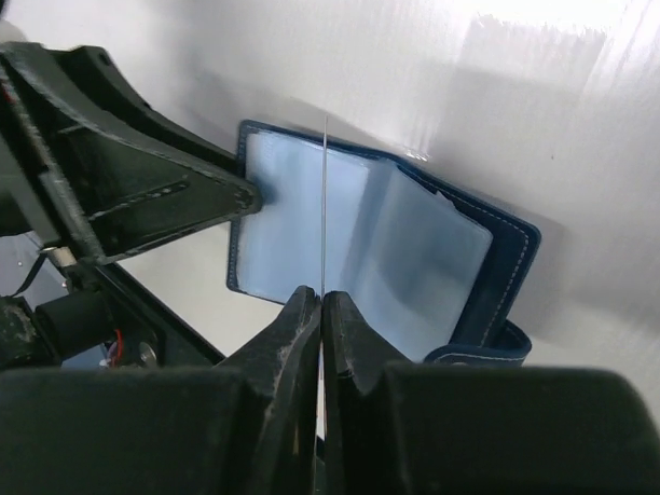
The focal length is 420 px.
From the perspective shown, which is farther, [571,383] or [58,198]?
[58,198]

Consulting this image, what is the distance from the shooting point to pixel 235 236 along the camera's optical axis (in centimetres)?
25.2

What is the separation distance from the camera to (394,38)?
0.183 m

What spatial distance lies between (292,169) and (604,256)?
14.7 cm

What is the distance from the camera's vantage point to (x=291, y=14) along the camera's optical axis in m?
0.208

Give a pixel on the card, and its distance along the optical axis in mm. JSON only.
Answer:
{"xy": [296, 202], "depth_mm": 225}

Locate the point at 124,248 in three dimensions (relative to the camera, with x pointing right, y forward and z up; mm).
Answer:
(-105, 212, 0)

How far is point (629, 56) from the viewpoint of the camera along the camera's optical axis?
0.456ft

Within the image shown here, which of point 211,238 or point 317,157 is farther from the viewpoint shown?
point 211,238

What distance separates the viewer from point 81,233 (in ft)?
0.657

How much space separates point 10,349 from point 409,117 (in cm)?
38.3

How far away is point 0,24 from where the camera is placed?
394mm

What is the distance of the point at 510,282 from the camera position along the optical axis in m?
0.174

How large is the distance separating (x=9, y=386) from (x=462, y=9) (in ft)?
0.612

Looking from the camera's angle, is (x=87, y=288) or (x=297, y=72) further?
(x=87, y=288)

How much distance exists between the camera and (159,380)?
0.030 m

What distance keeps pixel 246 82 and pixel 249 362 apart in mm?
203

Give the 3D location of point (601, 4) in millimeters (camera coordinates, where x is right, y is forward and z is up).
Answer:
(93, 138, 83)
